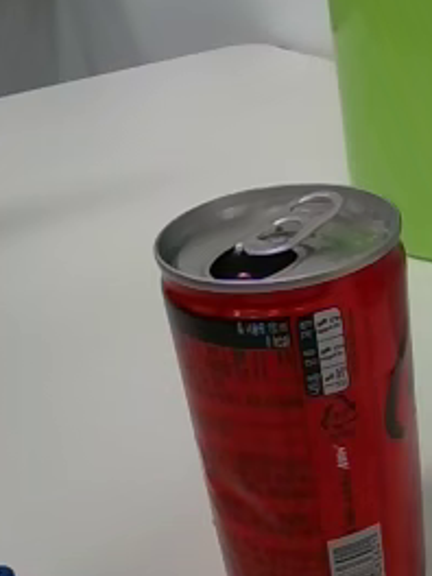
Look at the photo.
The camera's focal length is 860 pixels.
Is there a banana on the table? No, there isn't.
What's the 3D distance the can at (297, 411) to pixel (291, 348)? 15 millimetres.
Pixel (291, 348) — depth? 163 millimetres.
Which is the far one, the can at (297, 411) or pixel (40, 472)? Pixel (40, 472).
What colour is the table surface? White.
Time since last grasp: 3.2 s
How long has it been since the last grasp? 3.2 seconds.
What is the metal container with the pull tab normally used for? It is normally used to hold a drink.
